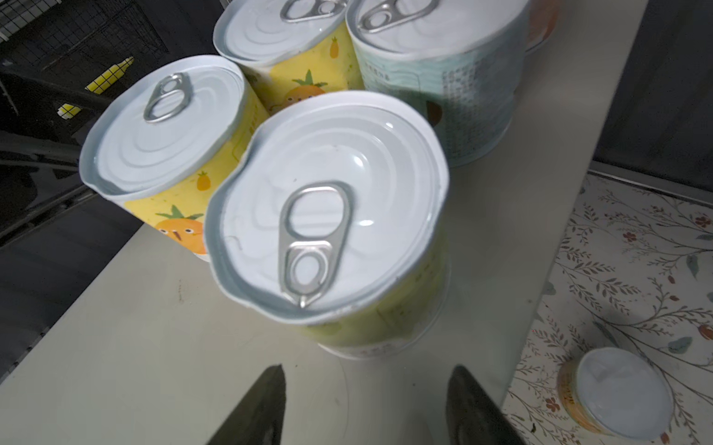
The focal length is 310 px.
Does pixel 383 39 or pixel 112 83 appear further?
pixel 112 83

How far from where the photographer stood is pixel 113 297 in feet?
0.58

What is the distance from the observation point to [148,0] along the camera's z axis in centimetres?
58.5

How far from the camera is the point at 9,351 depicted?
0.62m

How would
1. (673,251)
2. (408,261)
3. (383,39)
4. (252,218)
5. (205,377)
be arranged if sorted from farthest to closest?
(673,251)
(205,377)
(383,39)
(252,218)
(408,261)

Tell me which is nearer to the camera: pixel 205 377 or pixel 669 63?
pixel 205 377

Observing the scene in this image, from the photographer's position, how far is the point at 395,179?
0.289 ft

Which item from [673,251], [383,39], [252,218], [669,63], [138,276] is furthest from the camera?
[673,251]

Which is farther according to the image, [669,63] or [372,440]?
[669,63]

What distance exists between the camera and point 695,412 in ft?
1.12

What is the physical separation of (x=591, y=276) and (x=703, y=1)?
12.34 inches

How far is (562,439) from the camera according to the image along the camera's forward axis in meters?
0.36

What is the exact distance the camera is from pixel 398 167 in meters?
0.09

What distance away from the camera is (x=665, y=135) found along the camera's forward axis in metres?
0.42

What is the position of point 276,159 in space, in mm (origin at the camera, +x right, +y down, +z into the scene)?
(-27, -20, 106)

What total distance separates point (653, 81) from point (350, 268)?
1.702 feet

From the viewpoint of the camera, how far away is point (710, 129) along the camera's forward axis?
0.39 m

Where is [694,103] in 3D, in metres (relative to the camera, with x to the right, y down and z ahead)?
(0.429, -0.141, 0.372)

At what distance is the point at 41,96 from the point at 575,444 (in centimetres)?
56.5

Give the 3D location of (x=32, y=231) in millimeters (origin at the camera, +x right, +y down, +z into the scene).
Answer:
(-161, 4, 161)

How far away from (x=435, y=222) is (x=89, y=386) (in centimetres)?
18.3

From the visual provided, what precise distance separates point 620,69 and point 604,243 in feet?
1.24

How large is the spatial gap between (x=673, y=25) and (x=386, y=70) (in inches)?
16.79
